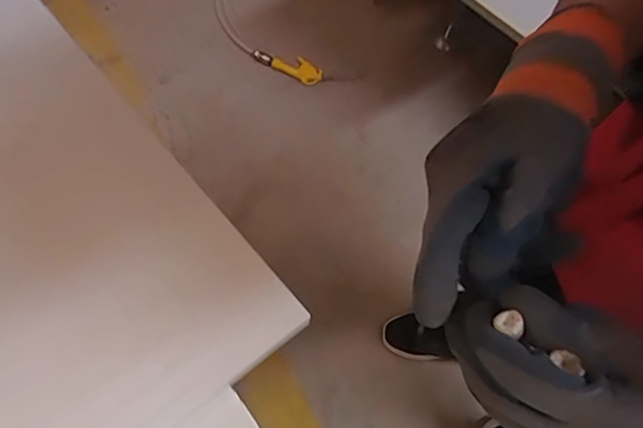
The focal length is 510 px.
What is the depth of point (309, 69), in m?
1.28
